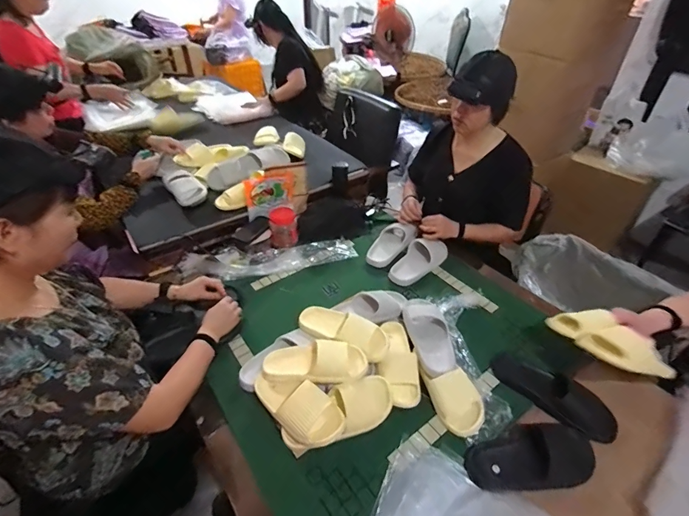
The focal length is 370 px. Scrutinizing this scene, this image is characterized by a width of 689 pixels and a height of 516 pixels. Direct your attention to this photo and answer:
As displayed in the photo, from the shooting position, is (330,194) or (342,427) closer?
(342,427)

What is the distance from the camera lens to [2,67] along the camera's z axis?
0.997 meters

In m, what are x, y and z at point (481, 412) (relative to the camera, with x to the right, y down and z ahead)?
(0.287, 0.321, 0.777)

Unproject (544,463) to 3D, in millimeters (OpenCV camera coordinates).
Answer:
(374, 381, 695)

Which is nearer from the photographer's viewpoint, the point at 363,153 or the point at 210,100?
the point at 363,153

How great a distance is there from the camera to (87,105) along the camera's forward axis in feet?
5.449

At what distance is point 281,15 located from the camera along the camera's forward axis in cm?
183.5

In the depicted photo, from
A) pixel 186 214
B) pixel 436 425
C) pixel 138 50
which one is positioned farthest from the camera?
pixel 138 50

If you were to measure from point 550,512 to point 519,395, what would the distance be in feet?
0.699

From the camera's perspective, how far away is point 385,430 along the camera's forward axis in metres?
0.782

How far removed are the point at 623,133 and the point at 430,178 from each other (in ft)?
4.124

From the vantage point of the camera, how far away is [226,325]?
37.25 inches

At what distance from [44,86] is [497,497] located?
1499 millimetres

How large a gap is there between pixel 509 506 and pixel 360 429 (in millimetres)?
300

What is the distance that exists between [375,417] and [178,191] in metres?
0.933

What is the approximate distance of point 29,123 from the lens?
1036 millimetres

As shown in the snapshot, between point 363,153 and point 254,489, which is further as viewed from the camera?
point 363,153

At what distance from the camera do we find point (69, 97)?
1597mm

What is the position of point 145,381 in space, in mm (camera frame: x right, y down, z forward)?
(-375, 231, 702)

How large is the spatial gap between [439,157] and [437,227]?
0.270 m

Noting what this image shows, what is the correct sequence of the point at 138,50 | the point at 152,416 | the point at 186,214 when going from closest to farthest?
1. the point at 152,416
2. the point at 186,214
3. the point at 138,50

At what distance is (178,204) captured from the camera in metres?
1.250

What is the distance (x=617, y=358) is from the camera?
752 mm
